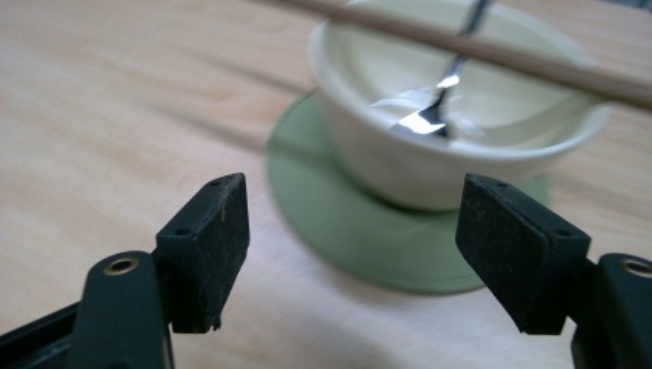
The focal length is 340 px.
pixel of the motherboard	Not visible
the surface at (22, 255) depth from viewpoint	0.147 meters
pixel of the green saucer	(346, 231)
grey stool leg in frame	No
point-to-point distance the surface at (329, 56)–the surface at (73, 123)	0.162 meters
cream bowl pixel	(431, 165)
